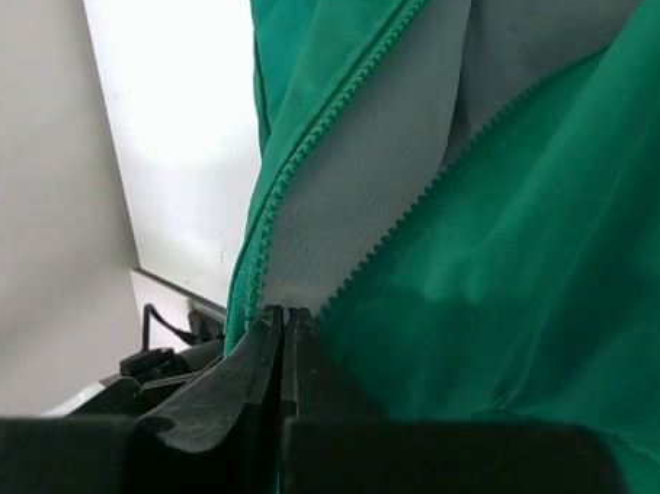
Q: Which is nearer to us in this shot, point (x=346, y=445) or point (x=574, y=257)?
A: Point (x=346, y=445)
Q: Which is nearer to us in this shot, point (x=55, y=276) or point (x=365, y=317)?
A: Point (x=365, y=317)
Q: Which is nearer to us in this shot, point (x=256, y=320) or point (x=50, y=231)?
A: Point (x=256, y=320)
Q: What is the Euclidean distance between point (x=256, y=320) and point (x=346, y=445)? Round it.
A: Roughly 4 in
